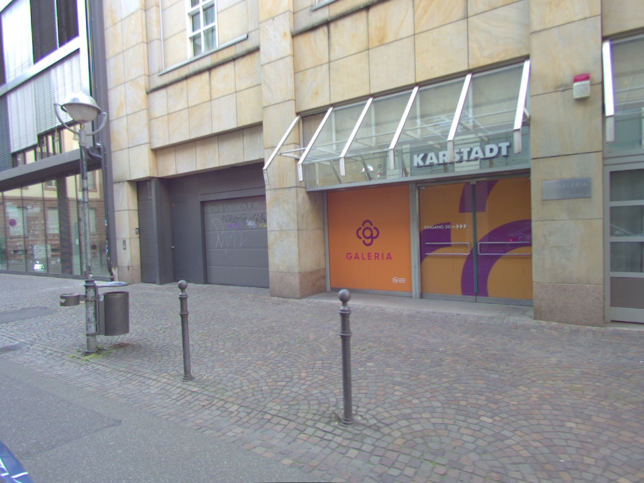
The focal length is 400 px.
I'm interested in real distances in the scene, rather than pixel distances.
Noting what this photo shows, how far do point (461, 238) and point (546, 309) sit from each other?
6.76 ft

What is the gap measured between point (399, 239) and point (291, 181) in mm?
2539

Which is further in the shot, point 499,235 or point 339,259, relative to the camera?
point 339,259

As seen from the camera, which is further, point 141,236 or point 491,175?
point 141,236

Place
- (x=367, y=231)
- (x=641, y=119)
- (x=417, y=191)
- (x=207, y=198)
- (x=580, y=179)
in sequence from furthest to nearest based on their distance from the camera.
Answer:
(x=207, y=198) → (x=367, y=231) → (x=417, y=191) → (x=580, y=179) → (x=641, y=119)

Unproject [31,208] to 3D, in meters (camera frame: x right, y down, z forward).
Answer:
(-23.51, -2.63, 31.58)

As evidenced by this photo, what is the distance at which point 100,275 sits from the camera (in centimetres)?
1333

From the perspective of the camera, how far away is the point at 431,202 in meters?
7.98

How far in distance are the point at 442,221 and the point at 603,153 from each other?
111 inches

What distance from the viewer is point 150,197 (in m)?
11.9

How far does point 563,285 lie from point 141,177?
10.6 meters

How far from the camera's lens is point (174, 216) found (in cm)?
1186

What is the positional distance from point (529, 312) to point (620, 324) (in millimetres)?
1284

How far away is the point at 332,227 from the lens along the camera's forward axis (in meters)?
9.22

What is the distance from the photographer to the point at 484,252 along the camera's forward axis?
7458mm

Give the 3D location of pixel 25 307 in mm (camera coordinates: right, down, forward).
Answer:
(-7041, 1520, 9236)

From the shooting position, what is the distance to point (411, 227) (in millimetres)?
8189

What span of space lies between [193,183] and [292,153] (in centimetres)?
418

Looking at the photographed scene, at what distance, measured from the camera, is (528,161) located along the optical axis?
6.46 m

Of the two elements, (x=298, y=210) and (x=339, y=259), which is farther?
(x=339, y=259)

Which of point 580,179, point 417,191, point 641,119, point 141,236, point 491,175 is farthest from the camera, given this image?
point 141,236

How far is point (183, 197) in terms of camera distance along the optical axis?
37.9 ft

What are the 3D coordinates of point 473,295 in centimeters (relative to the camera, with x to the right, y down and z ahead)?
(281, 98, 758)
